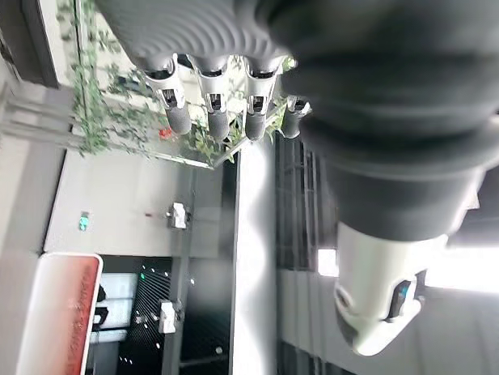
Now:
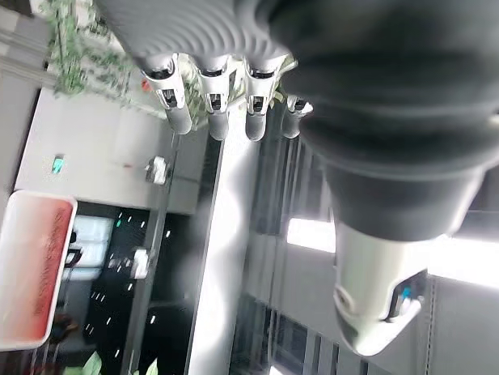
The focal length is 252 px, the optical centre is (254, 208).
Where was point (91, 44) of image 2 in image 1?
[112, 104]
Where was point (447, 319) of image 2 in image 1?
out of view
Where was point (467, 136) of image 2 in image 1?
on the gripper
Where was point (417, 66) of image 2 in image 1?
on the gripper
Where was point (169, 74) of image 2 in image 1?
on the gripper
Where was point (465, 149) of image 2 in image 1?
on the gripper
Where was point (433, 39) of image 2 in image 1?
on the gripper
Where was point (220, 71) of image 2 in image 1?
on the gripper
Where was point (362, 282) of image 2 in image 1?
on the gripper
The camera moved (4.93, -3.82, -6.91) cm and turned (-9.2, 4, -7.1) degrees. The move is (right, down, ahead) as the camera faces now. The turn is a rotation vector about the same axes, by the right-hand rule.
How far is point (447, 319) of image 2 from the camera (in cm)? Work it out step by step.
Same point in image 1: out of view, so can't triangulate
Depth by eye ~ 145.1 cm
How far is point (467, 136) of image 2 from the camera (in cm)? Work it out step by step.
Same point in image 1: it moves with the camera, so can't triangulate
Depth by eye ~ 5.4 cm
